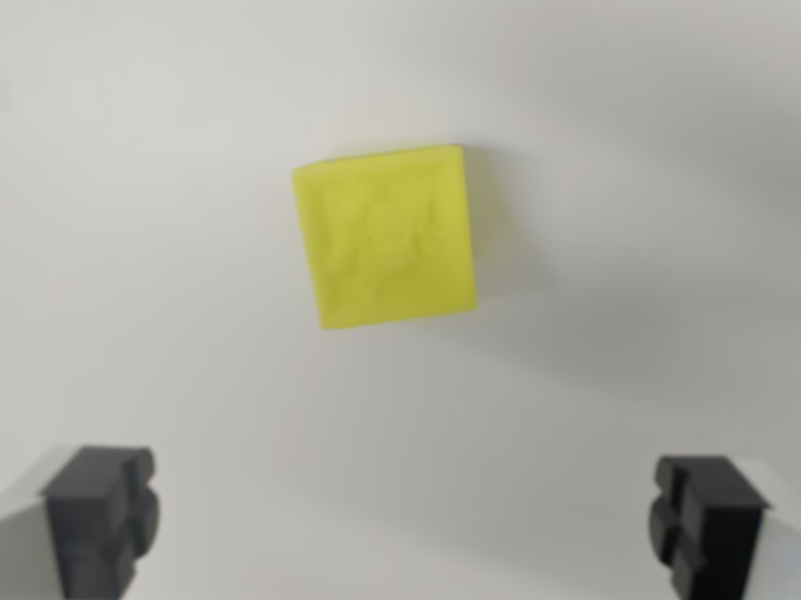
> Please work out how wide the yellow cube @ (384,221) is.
Close to 2.1 inches.
